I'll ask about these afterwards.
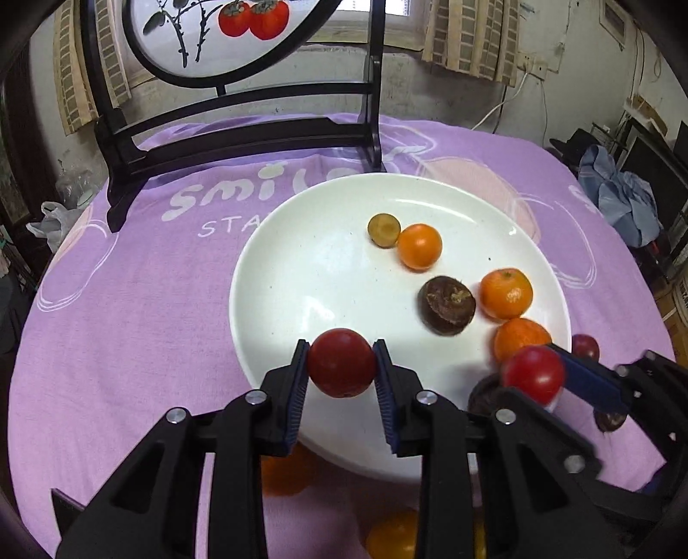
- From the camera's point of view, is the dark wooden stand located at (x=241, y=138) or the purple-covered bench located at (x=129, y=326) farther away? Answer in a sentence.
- Seen from the camera, of the purple-covered bench located at (x=129, y=326) and the dark wooden stand located at (x=241, y=138) the further one is the dark wooden stand.
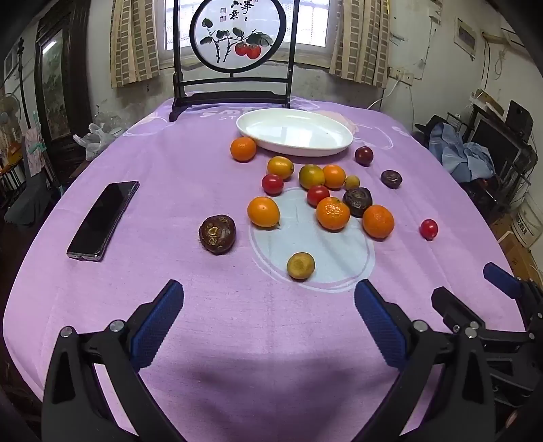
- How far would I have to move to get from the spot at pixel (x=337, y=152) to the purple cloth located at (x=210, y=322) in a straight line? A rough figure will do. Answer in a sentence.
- The actual distance between the spot at pixel (x=337, y=152) and the purple cloth located at (x=210, y=322) is close to 351 millimeters.
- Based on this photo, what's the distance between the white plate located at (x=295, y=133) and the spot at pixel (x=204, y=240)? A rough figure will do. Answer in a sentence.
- As the crow flies, the white plate located at (x=295, y=133) to the spot at pixel (x=204, y=240) is 348 millimeters.
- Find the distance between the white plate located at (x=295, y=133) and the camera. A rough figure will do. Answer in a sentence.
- Relative to the camera, the white plate located at (x=295, y=133) sits at a depth of 447 millimeters.
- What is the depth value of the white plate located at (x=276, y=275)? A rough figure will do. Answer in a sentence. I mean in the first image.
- The white plate located at (x=276, y=275) appears at a camera distance of 193 millimeters.
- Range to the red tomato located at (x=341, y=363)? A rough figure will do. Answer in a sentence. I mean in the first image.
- In camera coordinates, the red tomato located at (x=341, y=363) has a depth of 101 millimeters.
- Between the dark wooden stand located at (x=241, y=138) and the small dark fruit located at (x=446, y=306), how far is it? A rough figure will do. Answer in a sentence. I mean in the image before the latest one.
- The straight-line distance between the small dark fruit located at (x=446, y=306) and the dark wooden stand located at (x=241, y=138) is 292 millimeters.
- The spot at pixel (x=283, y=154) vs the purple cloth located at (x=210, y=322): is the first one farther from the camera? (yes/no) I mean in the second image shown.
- Yes.
